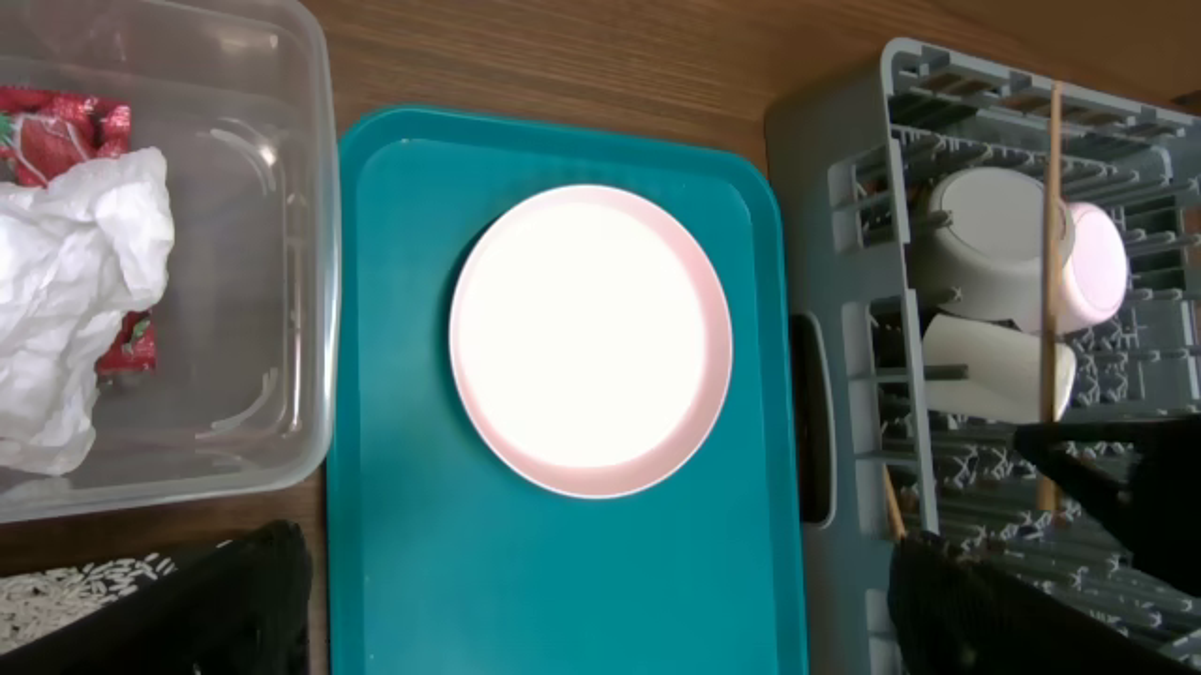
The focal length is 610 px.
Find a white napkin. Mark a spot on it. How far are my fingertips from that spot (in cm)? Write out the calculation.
Where the fingertips would meet: pixel (596, 554), depth ≈ 9.5 cm
White napkin: pixel (66, 282), depth ≈ 22.6 cm
Forward = object depth - fingertip depth = 22.6 - 9.5 = 13.1 cm
Right of the fingertips ≈ -20.0 cm
Down from the fingertips ≈ -5.5 cm
Total distance = √(forward² + right² + down²) = √(13.1² + (-20.0)² + (-5.5)²) = 24.5 cm
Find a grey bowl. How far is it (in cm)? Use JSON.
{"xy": [995, 233], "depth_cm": 41.7}
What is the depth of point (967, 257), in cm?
41.4
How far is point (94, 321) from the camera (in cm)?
20.7
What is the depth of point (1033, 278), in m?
0.408
